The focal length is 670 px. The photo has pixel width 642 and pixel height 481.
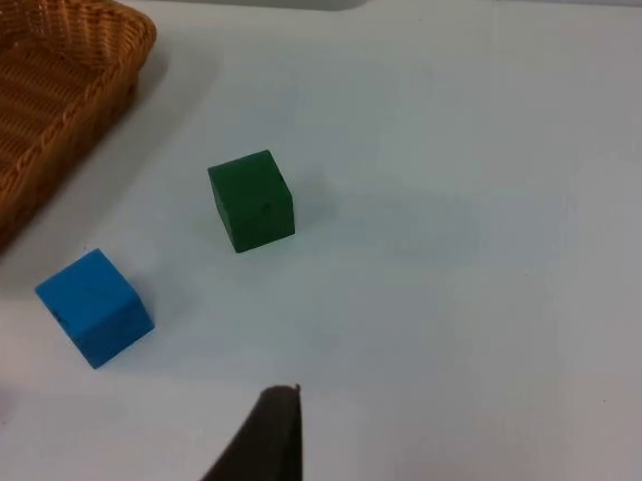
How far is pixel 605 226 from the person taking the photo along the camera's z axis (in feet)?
1.696

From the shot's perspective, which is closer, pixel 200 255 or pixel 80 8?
pixel 200 255

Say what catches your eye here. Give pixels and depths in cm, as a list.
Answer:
- green cube (251, 200): 48.0 cm
- basket (41, 155): 48.9 cm
- blue cube (95, 305): 43.5 cm

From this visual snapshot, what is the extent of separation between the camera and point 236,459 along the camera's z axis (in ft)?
0.296

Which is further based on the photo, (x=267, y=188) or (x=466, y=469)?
(x=267, y=188)

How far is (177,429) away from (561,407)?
0.816 ft

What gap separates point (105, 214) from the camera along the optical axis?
21.15 inches

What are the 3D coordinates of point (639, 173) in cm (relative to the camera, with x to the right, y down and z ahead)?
(25.6, -5.4, 54.5)

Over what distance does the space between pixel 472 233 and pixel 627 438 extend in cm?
17.7

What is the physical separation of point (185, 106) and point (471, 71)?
259 mm

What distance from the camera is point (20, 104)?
0.594m

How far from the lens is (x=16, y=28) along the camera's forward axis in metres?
0.632

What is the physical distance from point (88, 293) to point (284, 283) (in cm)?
13.6

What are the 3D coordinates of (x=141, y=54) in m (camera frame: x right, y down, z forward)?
(-0.144, -0.150, 0.551)

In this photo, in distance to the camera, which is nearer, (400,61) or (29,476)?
(29,476)

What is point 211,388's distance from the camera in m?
0.453

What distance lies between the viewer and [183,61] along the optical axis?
0.635m

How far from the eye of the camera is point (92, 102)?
51.8 centimetres
